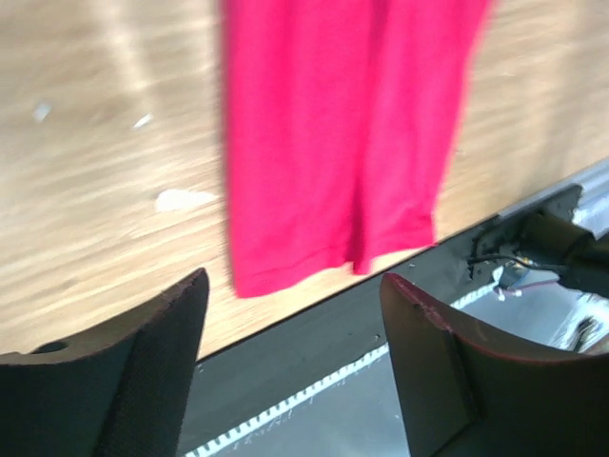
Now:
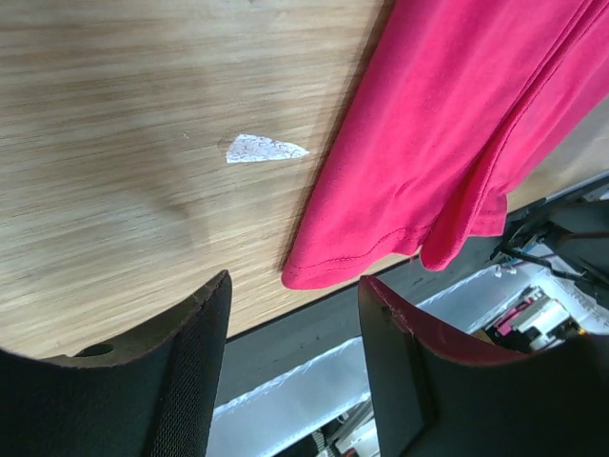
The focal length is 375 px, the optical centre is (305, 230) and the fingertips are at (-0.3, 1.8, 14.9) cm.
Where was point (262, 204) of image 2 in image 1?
[196, 234]
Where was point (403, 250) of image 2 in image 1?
[334, 264]
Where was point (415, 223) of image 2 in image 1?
[334, 241]
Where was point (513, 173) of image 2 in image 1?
[421, 192]
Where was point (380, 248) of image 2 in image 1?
[312, 263]
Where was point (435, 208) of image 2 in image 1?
[345, 228]
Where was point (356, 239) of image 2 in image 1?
[282, 254]
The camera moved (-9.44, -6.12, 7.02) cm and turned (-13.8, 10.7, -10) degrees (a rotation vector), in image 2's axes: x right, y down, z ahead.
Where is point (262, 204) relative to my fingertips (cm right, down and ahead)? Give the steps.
In image 1: (196, 234)
Lens distortion: small
With the camera's turn undone = (196, 234) rotated by (13.8, -10.7, 10) degrees = (119, 111)
Parallax in x = 119 - 262 = -143 px
Pixels from centre = 119 - 305 = -186 px
Depth = (focal length * move right - pixels from centre * move ahead) / parallax = (375 * (-9.44) - (-186) * 7.02) / (-143) = (-3540 - (-1305.72)) / (-143) = -2234.28 / (-143) = 15.6 cm
Right of the camera = (x - centre x) * depth / focal length = (262 - 305) * 15.6 / 375 = -1.8 cm
Down from the camera = (y - centre y) * depth / focal length = (204 - 230) * 15.6 / 375 = -1.1 cm
Offset = (right, down, depth) - fingertips = (-1.8, -1.1, 15.6) - (-0.3, 1.8, 14.9) = (-1.5, -2.9, 0.7) cm
If I closed now, would that point be between the fingertips? no
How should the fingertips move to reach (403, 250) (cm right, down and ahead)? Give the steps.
In image 1: (334, 264)
Lens distortion: small
With the camera's turn undone = (334, 264) rotated by (13.8, -10.7, 10) degrees = (265, 172)
Parallax in x = 265 - 403 = -138 px
Pixels from centre = 265 - 305 = -40 px
Depth = (focal length * move right - pixels from centre * move ahead) / parallax = (375 * (-9.44) - (-40) * 7.02) / (-138) = (-3540 - (-280.8)) / (-138) = -3259.2 / (-138) = 23.6 cm
Right of the camera = (x - centre x) * depth / focal length = (403 - 305) * 23.6 / 375 = 6.2 cm
Down from the camera = (y - centre y) * depth / focal length = (250 - 230) * 23.6 / 375 = 1.3 cm
Offset = (right, down, depth) - fingertips = (6.2, 1.3, 23.6) - (-0.3, 1.8, 14.9) = (6.5, -0.5, 8.7) cm
If I closed now, would that point be between the fingertips? no
